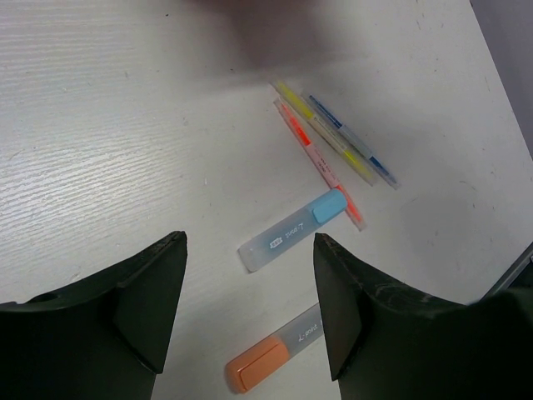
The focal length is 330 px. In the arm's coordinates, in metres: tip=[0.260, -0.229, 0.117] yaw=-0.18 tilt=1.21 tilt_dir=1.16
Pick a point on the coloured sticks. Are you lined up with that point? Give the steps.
Coloured sticks: at (340, 145)
Going straight down, the gripper lands at: (179, 257)
Offset right in the picture ≈ 0.153 m
Offset up in the picture ≈ 0.118 m
Picture right, in the arm's axes = (cos(yaw), sin(yaw)) = (cos(-0.18), sin(-0.18)) = (0.984, -0.179)
Picture up, in the arm's axes = (-sin(yaw), cos(yaw)) = (0.179, 0.984)
Move = offset right × picture right + offset up × picture up = 0.153 × (0.984, -0.179) + 0.118 × (0.179, 0.984) = (0.172, 0.089) m
Target = tip + move = (0.260, -0.229) + (0.172, 0.089) = (0.432, -0.140) m
Length of the move = √(0.172² + 0.089²) = 0.194 m
Lined up (within 0.02 m)? 0.194 ≥ 0.02, so no
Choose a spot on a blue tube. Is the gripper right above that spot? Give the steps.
Blue tube: at (293, 231)
Going straight down, the gripper lands at: (179, 257)
Offset right in the picture ≈ 0.090 m
Offset up in the picture ≈ 0.025 m
Picture right, in the arm's axes = (cos(yaw), sin(yaw)) = (cos(-0.18), sin(-0.18)) = (0.984, -0.179)
Picture up, in the arm's axes = (-sin(yaw), cos(yaw)) = (0.179, 0.984)
Move = offset right × picture right + offset up × picture up = 0.090 × (0.984, -0.179) + 0.025 × (0.179, 0.984) = (0.093, 0.008) m
Target = tip + move = (0.260, -0.229) + (0.093, 0.008) = (0.353, -0.221) m
Length of the move = √(0.093² + 0.008²) = 0.093 m
Lined up (within 0.02 m)? 0.093 ≥ 0.02, so no
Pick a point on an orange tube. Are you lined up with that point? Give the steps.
Orange tube: at (271, 362)
Going straight down, the gripper lands at: (179, 257)
Offset right in the picture ≈ 0.069 m
Offset up in the picture ≈ -0.075 m
Picture right, in the arm's axes = (cos(yaw), sin(yaw)) = (cos(-0.18), sin(-0.18)) = (0.984, -0.179)
Picture up, in the arm's axes = (-sin(yaw), cos(yaw)) = (0.179, 0.984)
Move = offset right × picture right + offset up × picture up = 0.069 × (0.984, -0.179) + (-0.075) × (0.179, 0.984) = (0.054, -0.086) m
Target = tip + move = (0.260, -0.229) + (0.054, -0.086) = (0.314, -0.315) m
Length of the move = √(0.054² + (-0.086)²) = 0.102 m
Lined up (within 0.02 m)? 0.102 ≥ 0.02, so no
